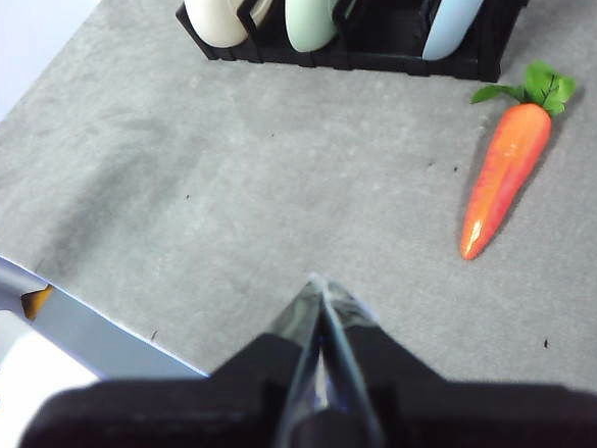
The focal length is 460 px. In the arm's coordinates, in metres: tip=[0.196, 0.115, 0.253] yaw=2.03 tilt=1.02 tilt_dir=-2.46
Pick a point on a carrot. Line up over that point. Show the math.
Carrot: pixel (505, 177)
Spot straight below the gripper: (433, 429)
Gap right in the image ≈ 0.084 m
Gap up in the image ≈ 0.175 m
Image right, in the arm's axes = (cos(yaw), sin(yaw)) = (cos(2.03), sin(2.03)) = (-0.443, 0.896)
Image up, in the arm's axes = (-sin(yaw), cos(yaw)) = (-0.896, -0.443)
Move = gap right · image right + gap up · image up = 0.084 · (-0.443, 0.896) + 0.175 · (-0.896, -0.443) = (-0.194, -0.002) m
Target = tip + move = (0.196, 0.115) + (-0.194, -0.002) = (0.002, 0.113) m
Distance to move = √((-0.194)² + (-0.002)²) = 0.194 m
Lined up before moving (within 0.02 m)? 0.194 ≥ 0.02, so no
